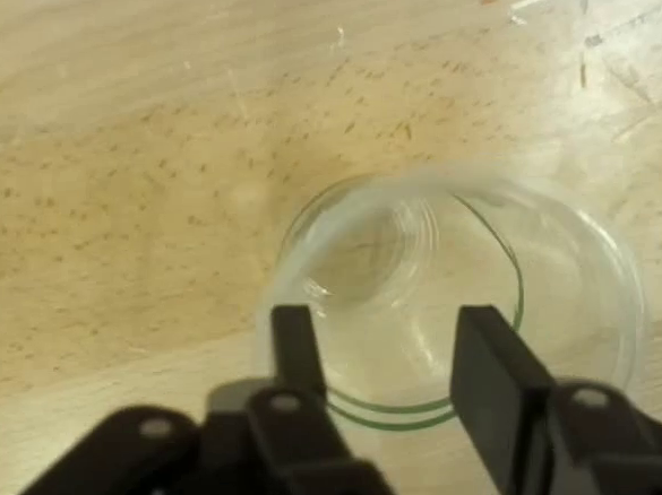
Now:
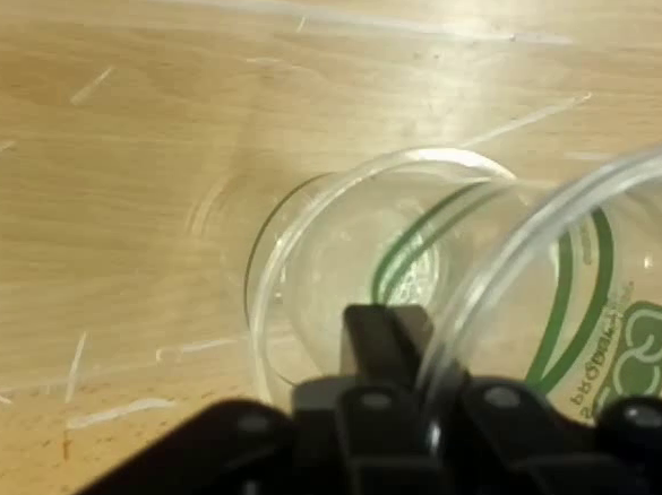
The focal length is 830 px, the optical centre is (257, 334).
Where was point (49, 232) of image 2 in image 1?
out of view
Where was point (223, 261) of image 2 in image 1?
out of view
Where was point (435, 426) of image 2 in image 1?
on the gripper
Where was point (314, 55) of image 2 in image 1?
out of view
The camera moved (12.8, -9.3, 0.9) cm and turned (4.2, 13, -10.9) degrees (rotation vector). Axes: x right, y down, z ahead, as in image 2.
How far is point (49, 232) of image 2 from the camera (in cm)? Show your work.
Same point in image 1: out of view, so can't triangulate
Estimated depth ~ 28.3 cm
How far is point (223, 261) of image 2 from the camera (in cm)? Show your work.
Same point in image 1: out of view, so can't triangulate
Estimated depth ~ 30.4 cm
